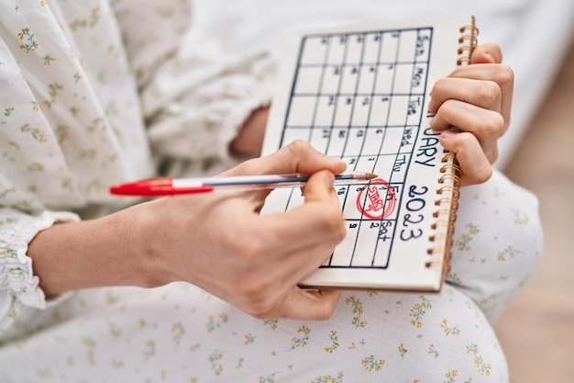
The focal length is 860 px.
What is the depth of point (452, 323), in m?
0.55
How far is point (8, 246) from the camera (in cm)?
56.4
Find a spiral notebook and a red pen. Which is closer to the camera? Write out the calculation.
Spiral notebook: at (380, 140), depth ≈ 56.8 cm
Red pen: at (224, 184), depth ≈ 48.4 cm
Compare the depths: 48.4 < 56.8
Closer: red pen
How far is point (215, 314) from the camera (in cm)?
58.1
